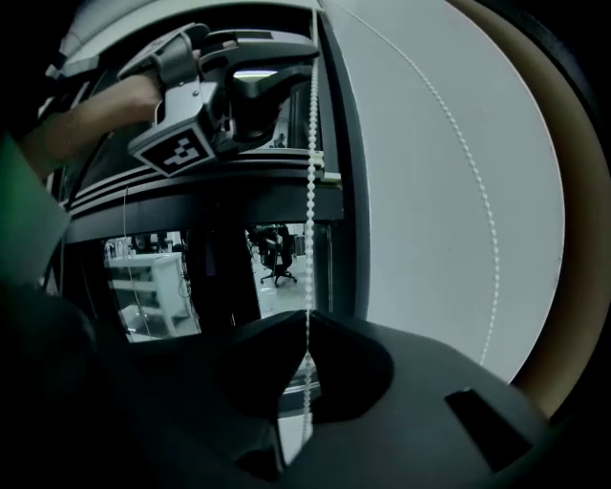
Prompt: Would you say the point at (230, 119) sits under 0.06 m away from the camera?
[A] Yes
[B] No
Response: B

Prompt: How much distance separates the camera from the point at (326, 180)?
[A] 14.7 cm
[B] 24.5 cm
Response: B

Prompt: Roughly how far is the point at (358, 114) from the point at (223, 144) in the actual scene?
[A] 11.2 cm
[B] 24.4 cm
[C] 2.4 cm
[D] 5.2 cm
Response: B

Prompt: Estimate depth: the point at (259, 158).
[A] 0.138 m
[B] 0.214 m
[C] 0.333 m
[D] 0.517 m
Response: B

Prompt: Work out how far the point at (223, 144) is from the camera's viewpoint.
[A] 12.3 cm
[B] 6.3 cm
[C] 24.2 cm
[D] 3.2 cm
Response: A

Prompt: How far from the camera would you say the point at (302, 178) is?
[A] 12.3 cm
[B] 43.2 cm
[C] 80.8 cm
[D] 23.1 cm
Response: D

